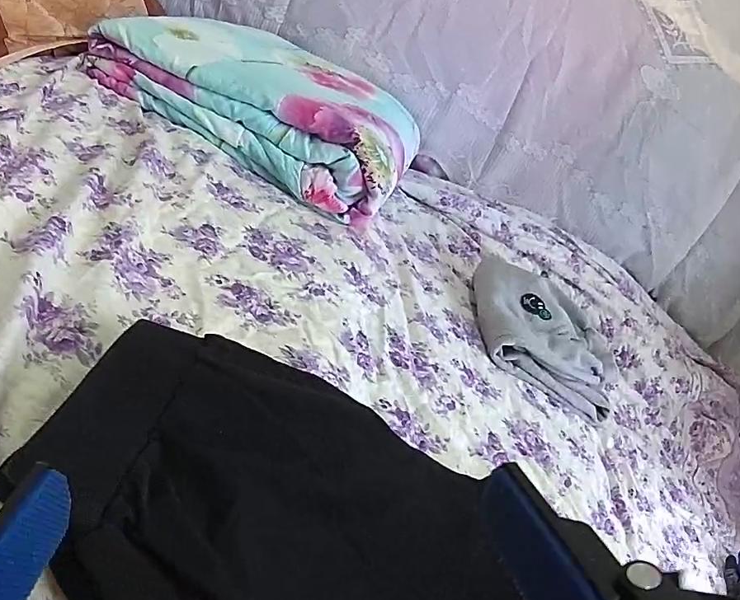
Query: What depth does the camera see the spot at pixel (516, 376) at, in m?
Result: I'd estimate 0.598m.
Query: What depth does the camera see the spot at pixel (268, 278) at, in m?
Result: I'd estimate 0.407m.
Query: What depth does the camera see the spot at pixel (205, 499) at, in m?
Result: I'd estimate 0.180m.
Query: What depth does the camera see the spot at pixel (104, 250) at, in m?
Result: I'd estimate 0.300m.
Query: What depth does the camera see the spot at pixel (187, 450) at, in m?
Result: I'd estimate 0.191m.
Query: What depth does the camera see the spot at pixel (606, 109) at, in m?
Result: I'd estimate 0.870m.
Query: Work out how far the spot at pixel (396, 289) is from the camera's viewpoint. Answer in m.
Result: 0.564m, roughly.
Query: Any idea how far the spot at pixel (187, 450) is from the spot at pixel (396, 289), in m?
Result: The distance is about 0.394m.
